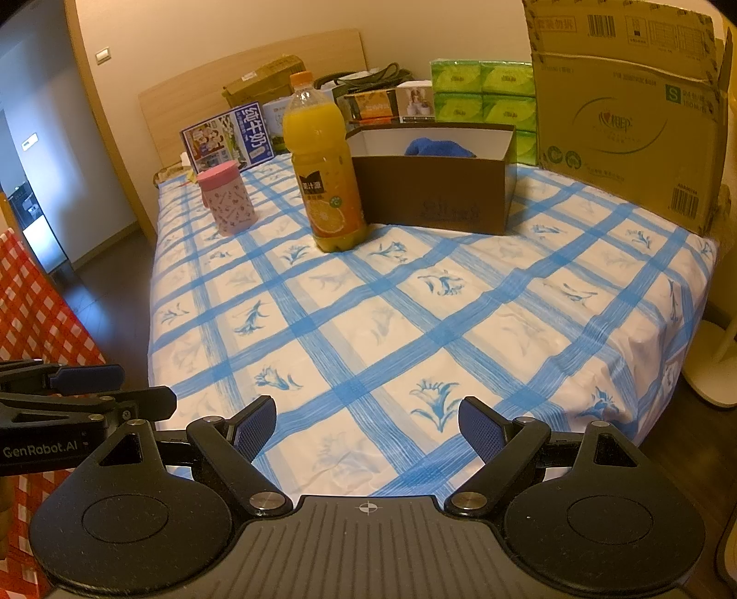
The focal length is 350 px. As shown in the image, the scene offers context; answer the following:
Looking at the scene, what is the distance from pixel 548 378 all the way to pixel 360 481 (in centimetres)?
18.8

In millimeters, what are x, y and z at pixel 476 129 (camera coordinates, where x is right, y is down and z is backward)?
(213, -369, -580)

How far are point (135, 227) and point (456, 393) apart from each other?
3.181 meters

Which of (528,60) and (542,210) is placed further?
(528,60)

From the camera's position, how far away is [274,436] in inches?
11.52

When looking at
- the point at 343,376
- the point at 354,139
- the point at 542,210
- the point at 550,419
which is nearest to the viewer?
the point at 550,419

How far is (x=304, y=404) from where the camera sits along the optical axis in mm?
316

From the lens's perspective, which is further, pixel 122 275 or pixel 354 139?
pixel 122 275

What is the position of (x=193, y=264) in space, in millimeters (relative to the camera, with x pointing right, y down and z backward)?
(-332, -100, -587)

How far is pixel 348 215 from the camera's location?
0.490 metres

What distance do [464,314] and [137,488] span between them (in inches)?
13.75

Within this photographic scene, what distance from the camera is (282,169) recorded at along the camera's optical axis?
941 mm

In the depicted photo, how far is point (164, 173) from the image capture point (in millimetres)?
1357

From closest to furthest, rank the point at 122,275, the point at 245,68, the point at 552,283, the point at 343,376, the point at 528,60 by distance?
the point at 343,376 < the point at 552,283 < the point at 528,60 < the point at 245,68 < the point at 122,275

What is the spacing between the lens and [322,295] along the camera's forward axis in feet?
1.444

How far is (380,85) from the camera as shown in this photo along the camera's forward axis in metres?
1.392

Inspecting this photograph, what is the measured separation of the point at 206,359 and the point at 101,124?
1.826m

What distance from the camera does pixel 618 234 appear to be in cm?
42.5

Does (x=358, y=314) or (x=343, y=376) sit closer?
(x=343, y=376)

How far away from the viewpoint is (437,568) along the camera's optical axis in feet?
0.142

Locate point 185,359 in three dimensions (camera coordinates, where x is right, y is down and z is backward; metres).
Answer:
(-0.233, 0.053, -0.394)

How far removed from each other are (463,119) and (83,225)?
10.209 ft

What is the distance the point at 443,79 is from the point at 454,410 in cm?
77.0
